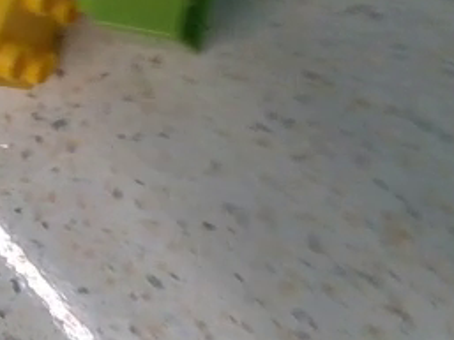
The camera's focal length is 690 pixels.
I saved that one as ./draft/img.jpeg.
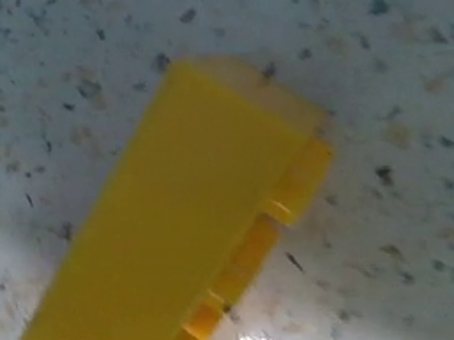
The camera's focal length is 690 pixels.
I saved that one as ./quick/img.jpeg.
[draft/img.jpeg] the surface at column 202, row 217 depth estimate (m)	0.173
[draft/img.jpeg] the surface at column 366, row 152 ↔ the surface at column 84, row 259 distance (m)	0.076
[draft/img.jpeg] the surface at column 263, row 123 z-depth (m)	0.170
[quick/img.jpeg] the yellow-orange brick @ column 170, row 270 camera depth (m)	0.091
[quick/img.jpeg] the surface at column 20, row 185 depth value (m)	0.129
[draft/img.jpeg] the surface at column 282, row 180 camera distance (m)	0.171
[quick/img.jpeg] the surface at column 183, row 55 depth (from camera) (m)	0.118
